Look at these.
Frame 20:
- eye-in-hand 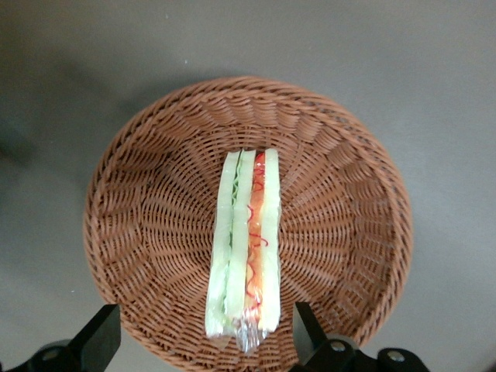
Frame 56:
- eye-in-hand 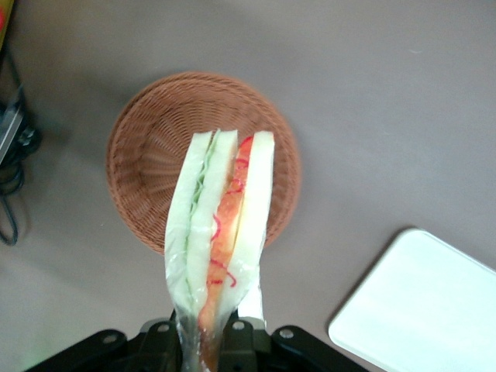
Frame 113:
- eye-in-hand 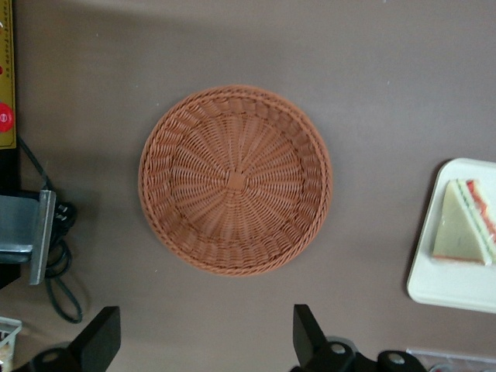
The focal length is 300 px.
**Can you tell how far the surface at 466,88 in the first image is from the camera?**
28.0cm

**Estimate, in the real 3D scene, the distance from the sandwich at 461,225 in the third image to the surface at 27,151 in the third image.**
73.1cm

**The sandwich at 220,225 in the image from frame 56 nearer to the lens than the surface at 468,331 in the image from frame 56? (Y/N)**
Y

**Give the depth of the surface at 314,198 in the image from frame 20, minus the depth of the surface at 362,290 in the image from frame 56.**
-24.2cm

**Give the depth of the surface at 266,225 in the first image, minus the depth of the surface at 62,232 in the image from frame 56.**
-31.3cm

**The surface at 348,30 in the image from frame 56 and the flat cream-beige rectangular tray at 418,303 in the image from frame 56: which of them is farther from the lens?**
the flat cream-beige rectangular tray at 418,303 in the image from frame 56

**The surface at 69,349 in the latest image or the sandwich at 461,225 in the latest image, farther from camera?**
the sandwich at 461,225 in the latest image

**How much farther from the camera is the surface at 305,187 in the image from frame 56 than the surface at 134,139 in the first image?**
24.7cm

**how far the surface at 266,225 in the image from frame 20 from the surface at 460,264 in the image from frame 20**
23.4cm

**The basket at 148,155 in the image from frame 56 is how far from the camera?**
48.9cm

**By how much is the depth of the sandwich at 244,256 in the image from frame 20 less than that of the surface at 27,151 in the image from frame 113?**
27.1cm

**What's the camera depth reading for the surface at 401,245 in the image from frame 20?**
25.3cm

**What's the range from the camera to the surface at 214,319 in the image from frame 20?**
21.4cm

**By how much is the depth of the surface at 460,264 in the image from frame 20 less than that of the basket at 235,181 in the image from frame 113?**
17.6cm

